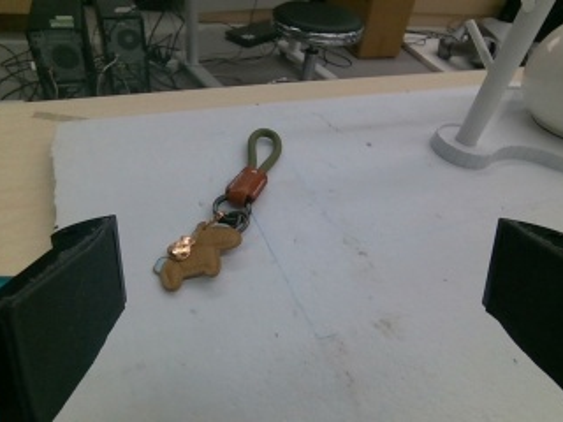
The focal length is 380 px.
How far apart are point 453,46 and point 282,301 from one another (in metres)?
2.656

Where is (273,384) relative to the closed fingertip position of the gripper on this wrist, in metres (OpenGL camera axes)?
(-0.009, -0.081, -0.080)

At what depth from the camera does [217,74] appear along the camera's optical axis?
186.5 cm

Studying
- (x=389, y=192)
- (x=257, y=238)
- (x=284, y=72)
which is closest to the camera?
(x=257, y=238)

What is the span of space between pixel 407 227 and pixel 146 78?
4.994 feet

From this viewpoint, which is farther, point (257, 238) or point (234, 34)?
point (234, 34)

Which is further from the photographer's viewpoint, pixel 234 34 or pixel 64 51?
pixel 234 34

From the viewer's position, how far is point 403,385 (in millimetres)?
203

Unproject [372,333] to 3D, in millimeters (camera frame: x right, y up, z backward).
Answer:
(52, -71, -224)

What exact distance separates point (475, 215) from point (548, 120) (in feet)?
0.571

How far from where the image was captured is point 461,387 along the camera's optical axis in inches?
8.17

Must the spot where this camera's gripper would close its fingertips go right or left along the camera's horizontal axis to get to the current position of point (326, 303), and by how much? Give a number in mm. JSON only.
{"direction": "right", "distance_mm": 22}

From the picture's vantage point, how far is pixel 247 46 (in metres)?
2.149

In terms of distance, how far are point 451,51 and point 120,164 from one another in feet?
8.550

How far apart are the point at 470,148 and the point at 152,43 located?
196.6 centimetres

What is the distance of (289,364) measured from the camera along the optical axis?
20.2 cm

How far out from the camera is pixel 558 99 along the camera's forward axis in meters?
0.381

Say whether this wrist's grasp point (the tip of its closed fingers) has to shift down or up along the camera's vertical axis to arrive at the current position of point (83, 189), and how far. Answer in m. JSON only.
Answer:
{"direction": "up", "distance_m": 0.024}

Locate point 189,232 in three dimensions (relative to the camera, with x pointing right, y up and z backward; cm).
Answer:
(-6.3, -1.5, -25.9)

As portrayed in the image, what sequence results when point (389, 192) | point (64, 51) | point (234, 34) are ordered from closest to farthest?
point (389, 192) < point (64, 51) < point (234, 34)

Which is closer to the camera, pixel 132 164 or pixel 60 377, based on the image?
pixel 60 377

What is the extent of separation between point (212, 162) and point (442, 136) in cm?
22.6

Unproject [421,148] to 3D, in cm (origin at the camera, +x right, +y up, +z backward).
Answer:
(13.8, 6.2, -38.3)

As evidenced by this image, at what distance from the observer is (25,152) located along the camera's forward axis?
1.060 feet

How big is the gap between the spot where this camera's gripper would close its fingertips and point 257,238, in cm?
15.3

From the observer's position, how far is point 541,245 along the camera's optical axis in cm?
8.0

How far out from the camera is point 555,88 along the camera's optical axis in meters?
0.379
